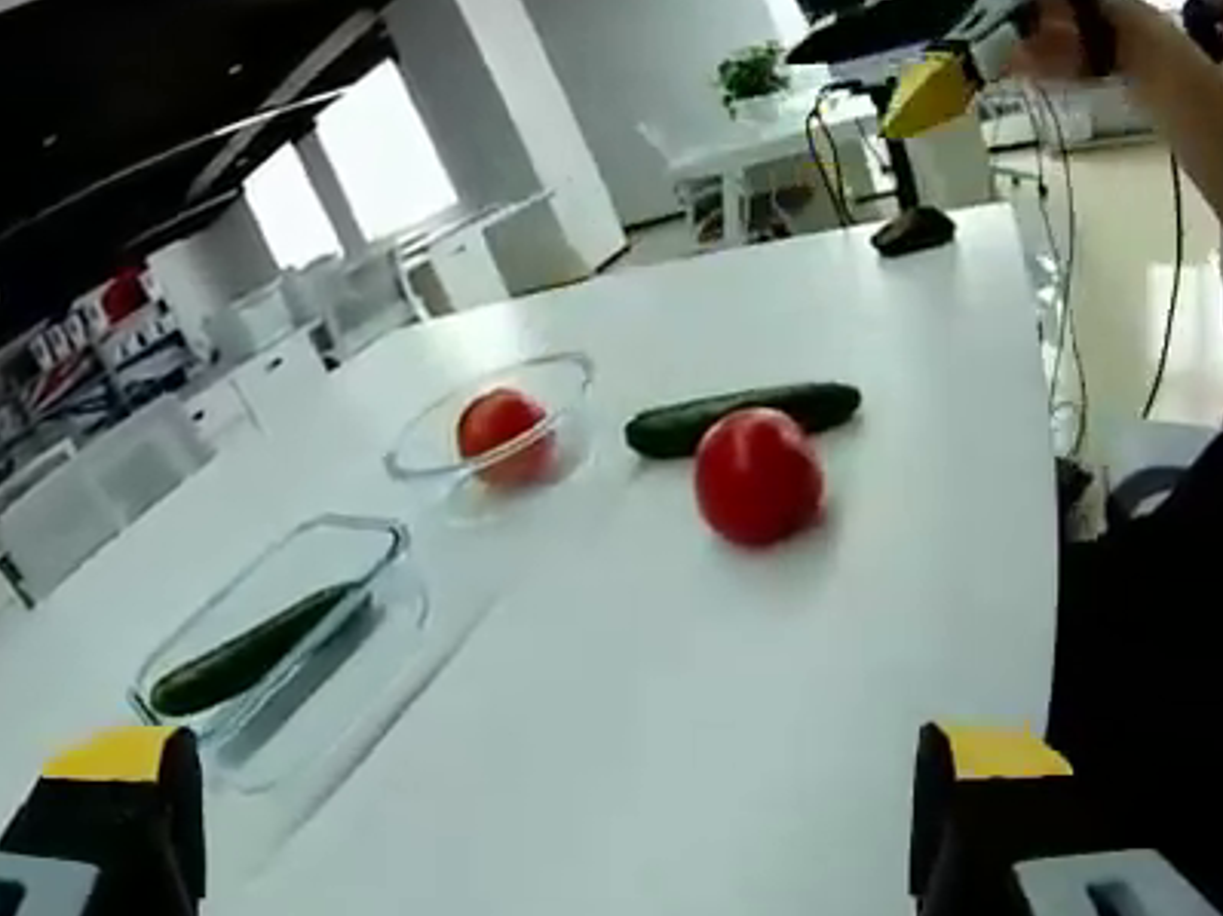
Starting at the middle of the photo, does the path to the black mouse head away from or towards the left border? Away from.
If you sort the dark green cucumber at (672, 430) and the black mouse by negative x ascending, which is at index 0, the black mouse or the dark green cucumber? The black mouse.
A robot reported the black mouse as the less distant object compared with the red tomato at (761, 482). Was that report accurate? No.
